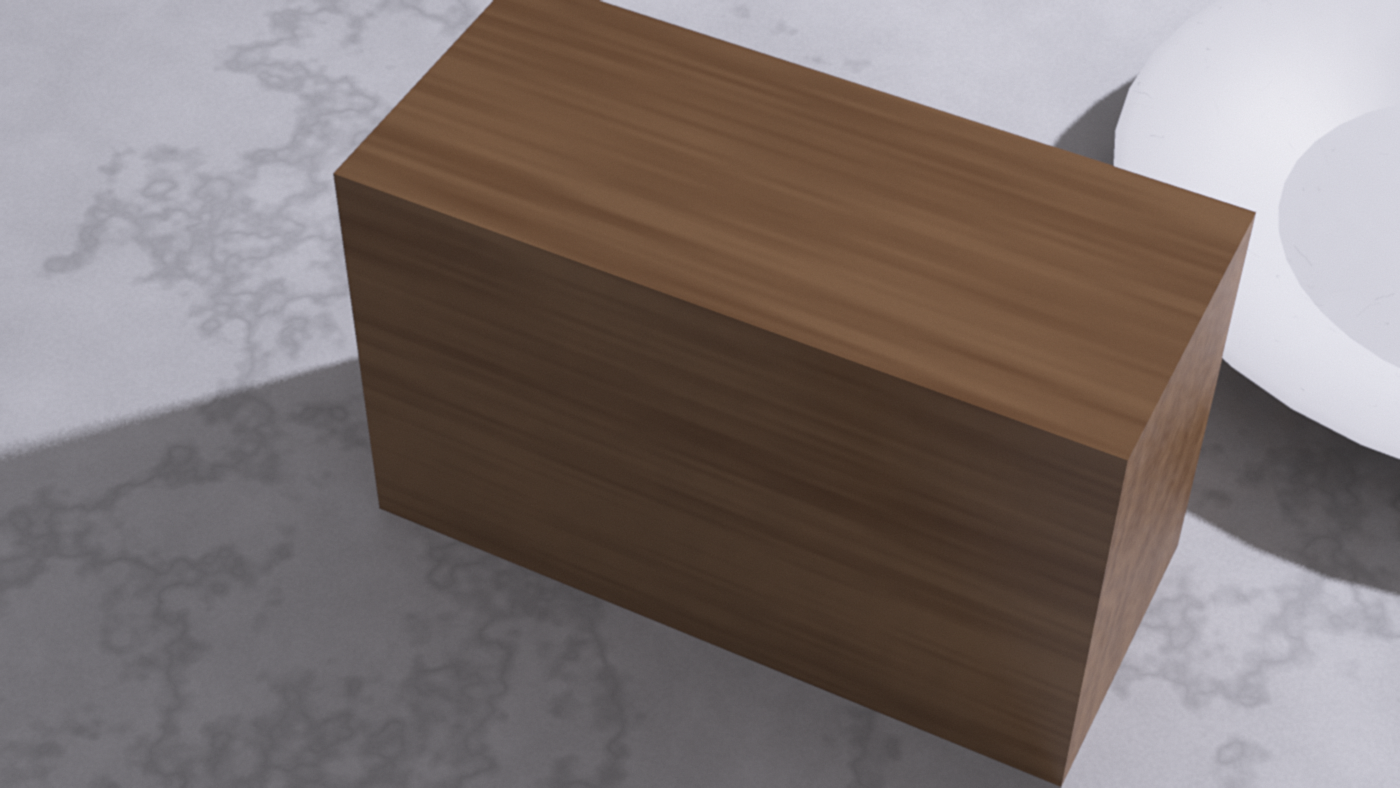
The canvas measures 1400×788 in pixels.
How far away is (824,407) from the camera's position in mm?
377

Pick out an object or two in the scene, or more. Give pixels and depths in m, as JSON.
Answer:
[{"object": "block", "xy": [788, 362], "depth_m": 0.374}]

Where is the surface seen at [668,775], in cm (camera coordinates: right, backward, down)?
(-0.5, -41.6, 6.6)

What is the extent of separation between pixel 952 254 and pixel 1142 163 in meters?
0.131

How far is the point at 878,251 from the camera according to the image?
1.258 ft

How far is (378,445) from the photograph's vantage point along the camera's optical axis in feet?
1.452

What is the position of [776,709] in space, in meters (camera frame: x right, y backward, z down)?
(0.014, -0.425, 0.056)

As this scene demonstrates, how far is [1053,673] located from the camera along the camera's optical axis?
395mm

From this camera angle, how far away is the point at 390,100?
0.539m

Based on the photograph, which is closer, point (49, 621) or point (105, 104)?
point (49, 621)

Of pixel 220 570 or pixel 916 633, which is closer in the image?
pixel 916 633

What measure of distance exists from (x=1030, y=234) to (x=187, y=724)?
0.169 m

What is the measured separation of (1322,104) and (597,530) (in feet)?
0.674

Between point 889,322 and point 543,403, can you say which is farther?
point 543,403

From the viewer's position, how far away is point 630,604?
17.27 inches

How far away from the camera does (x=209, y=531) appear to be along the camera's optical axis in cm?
45.3

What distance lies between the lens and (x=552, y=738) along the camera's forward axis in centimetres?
42.1

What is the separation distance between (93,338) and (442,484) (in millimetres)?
93
